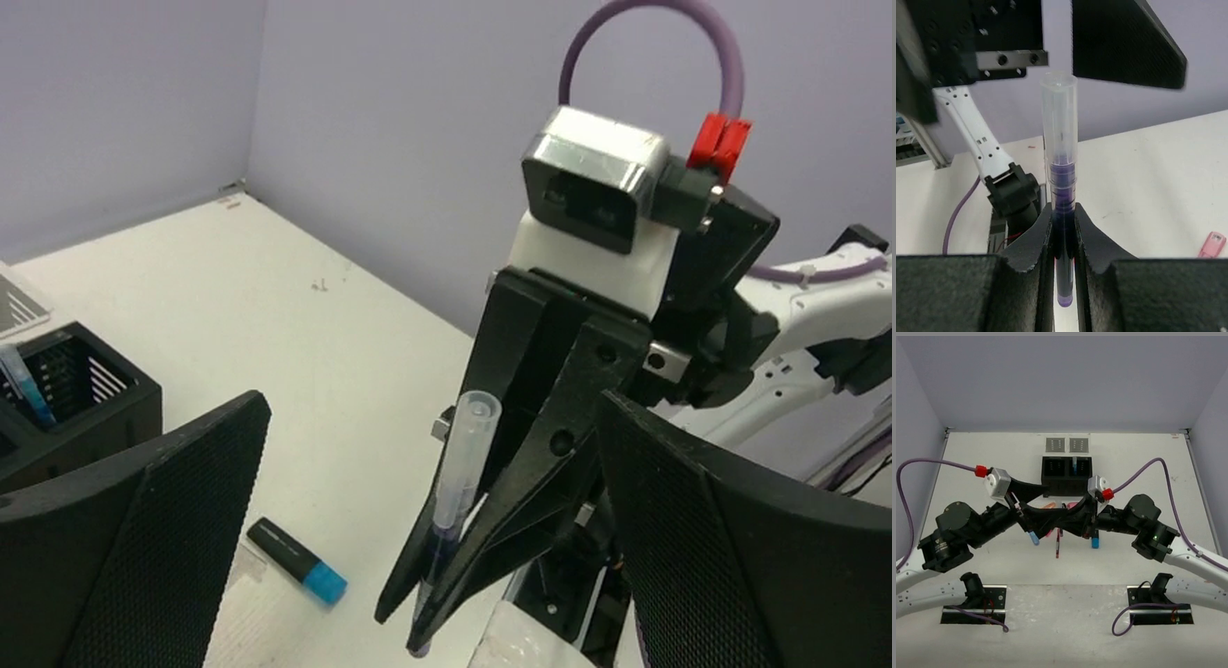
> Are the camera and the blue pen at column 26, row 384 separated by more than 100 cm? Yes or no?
no
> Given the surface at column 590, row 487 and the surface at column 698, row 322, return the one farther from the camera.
the surface at column 698, row 322
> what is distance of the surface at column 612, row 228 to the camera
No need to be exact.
18 cm
